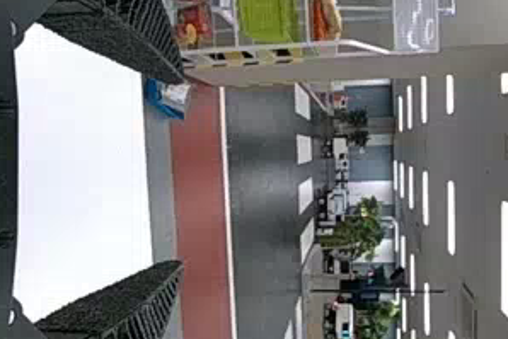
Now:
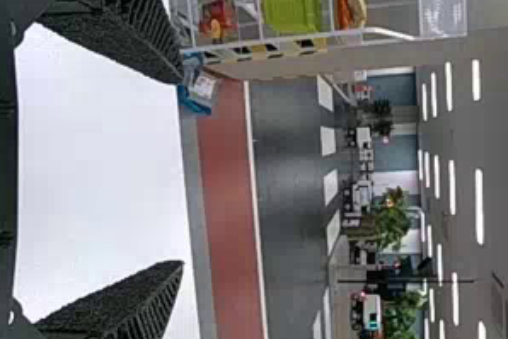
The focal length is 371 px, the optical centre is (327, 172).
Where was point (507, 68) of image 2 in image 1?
[479, 84]
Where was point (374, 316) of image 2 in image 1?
[346, 325]
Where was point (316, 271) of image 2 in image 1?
[288, 279]
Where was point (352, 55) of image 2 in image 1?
[327, 66]
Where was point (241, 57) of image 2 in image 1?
[216, 63]
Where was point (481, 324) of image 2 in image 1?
[451, 333]
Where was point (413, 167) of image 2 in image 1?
[388, 178]
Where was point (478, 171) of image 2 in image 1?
[450, 183]
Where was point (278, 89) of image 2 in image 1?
[255, 96]
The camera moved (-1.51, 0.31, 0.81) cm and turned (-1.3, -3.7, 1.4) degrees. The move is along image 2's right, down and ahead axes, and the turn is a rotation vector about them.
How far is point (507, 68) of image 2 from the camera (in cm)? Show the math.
Same point in image 1: (479, 84)
Lens distortion: small
Corrected for the turn = (479, 84) rotated by (1.3, 3.7, -1.4) degrees = (506, 68)
Shift in x = 506 - 507 = -1 px, too small to triangulate
Depth by eye ≈ 472.0 cm
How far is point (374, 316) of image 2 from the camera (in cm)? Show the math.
Same point in image 1: (346, 325)
Lens distortion: small
Corrected for the turn = (346, 325) rotated by (1.3, 3.7, -1.4) degrees = (373, 315)
Shift in x = 373 - 374 = -1 px, too small to triangulate
Depth by eye ≈ 894.7 cm
